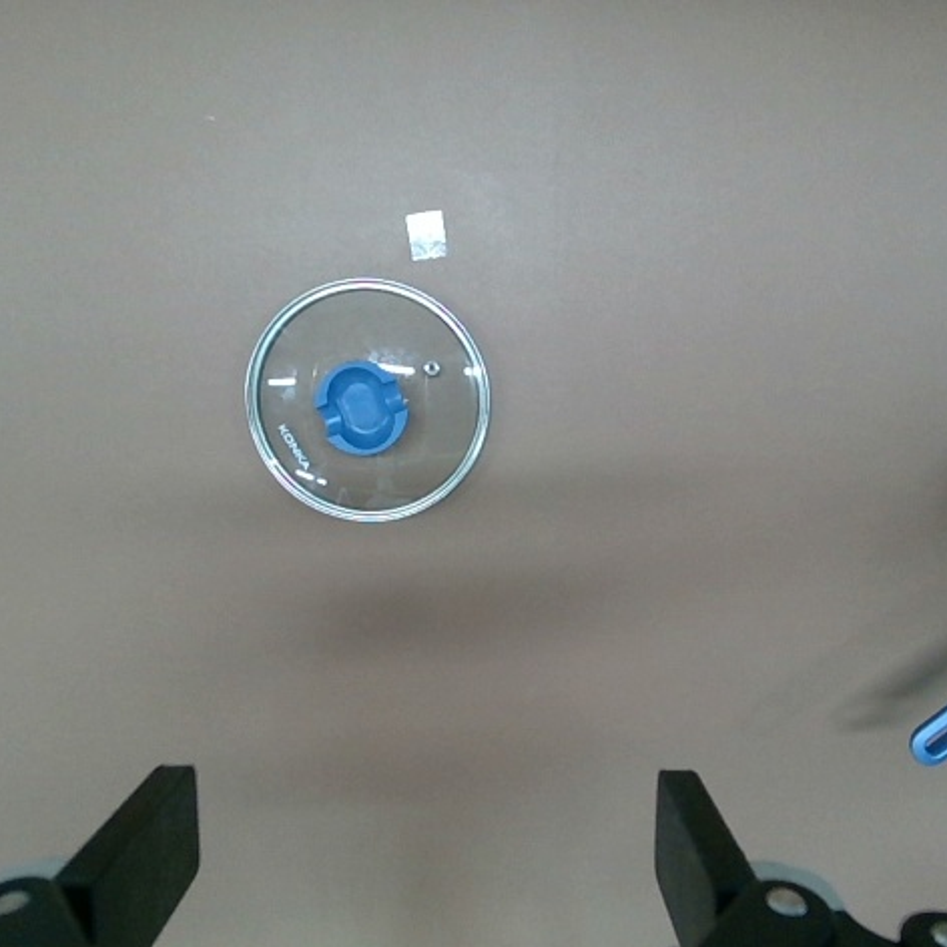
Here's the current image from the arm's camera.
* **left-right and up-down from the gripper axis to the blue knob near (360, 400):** 2.7 in left, 3.6 in up
